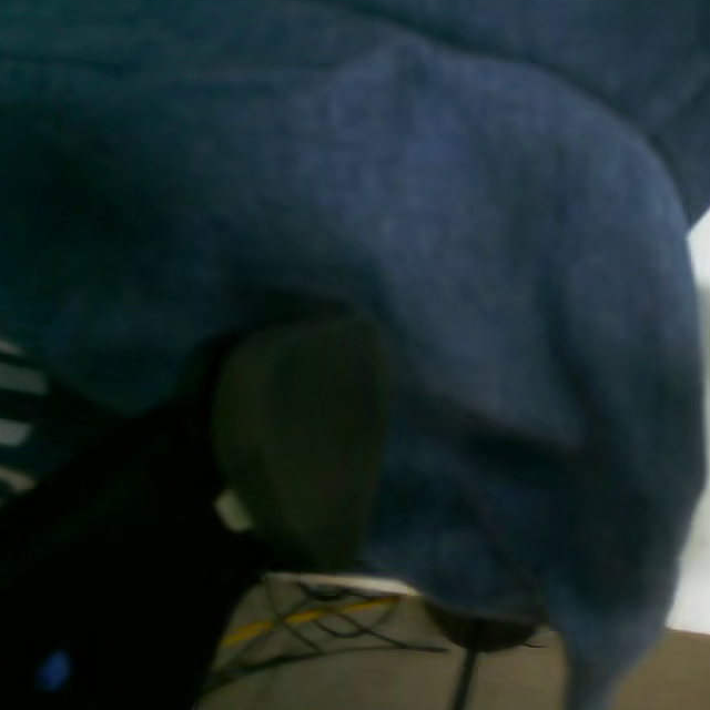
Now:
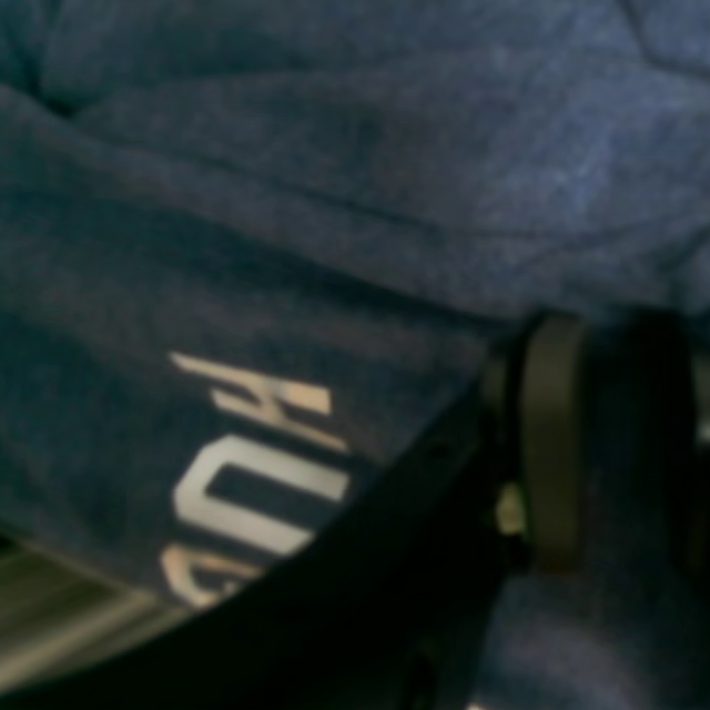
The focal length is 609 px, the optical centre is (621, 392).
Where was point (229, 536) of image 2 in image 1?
out of view
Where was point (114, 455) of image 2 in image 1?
out of view
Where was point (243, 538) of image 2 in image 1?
out of view
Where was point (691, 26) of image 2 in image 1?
out of view
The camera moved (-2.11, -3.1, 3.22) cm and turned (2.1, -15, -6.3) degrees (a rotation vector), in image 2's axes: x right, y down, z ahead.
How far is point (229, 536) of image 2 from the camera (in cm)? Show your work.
Match in image 1: out of view, so can't triangulate
Depth by eye ≈ 12.8 cm
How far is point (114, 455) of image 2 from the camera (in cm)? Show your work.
Match in image 1: out of view, so can't triangulate
Depth by eye ≈ 12.9 cm
